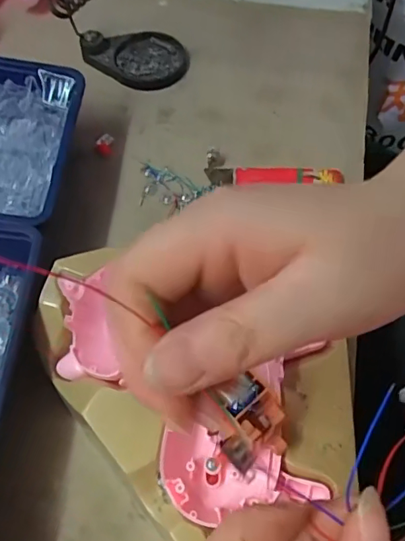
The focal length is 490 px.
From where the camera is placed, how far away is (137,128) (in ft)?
1.381

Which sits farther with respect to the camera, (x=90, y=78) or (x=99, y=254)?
(x=90, y=78)

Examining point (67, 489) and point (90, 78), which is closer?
point (67, 489)

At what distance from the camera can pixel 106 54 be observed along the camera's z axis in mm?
465

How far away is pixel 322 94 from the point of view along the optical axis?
1.429 feet

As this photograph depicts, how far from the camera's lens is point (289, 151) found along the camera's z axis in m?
0.418

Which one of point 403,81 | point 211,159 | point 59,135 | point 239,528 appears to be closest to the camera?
point 239,528

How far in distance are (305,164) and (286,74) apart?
0.095m

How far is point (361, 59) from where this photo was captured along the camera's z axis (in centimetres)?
46.2

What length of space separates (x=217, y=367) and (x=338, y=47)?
1.385 feet

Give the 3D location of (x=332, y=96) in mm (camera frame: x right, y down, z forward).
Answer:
(116, -154, 438)

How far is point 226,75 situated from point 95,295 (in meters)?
0.265

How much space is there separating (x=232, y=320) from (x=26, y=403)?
203 millimetres

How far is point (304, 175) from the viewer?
0.390m

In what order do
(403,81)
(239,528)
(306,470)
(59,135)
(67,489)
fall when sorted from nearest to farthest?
(239,528)
(306,470)
(67,489)
(59,135)
(403,81)

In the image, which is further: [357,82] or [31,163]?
[357,82]

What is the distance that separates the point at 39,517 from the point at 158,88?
35.1 centimetres

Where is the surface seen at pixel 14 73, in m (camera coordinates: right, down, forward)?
(-0.142, -0.148, 0.379)

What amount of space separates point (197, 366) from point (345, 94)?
384 millimetres

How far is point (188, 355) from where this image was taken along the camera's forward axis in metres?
0.133

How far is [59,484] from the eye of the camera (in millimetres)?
286

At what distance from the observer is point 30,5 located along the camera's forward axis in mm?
512

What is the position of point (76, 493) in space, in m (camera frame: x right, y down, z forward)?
(-0.073, 0.129, 0.285)
